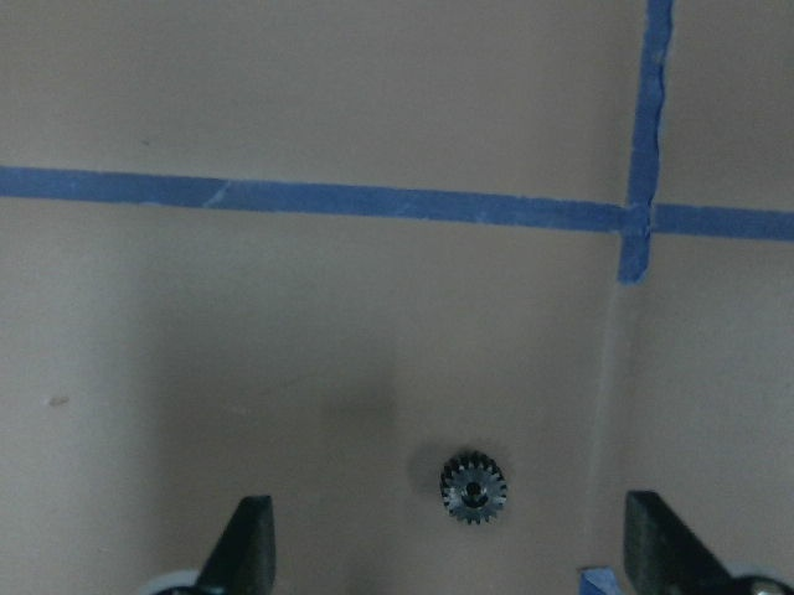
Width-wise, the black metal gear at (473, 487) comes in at 2.0 cm.
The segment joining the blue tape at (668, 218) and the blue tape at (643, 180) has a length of 1.4 cm.
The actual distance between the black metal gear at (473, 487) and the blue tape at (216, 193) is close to 12.0 cm.
